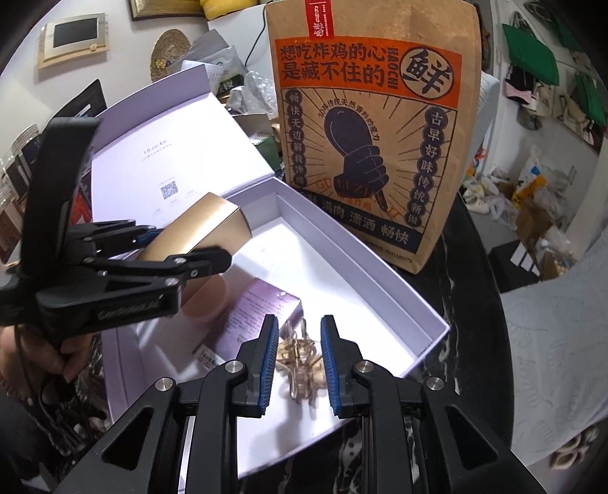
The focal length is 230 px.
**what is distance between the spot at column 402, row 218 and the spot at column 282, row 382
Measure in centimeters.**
about 15.8 centimeters

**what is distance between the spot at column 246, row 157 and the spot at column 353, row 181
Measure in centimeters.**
about 13.2 centimeters

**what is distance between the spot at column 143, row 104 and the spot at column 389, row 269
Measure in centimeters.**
about 38.8 centimeters

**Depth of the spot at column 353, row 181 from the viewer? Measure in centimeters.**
about 18.3 centimeters

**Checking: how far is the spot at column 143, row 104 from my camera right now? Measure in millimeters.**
about 234 millimeters

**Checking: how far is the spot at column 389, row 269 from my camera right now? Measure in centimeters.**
about 14.6 centimeters

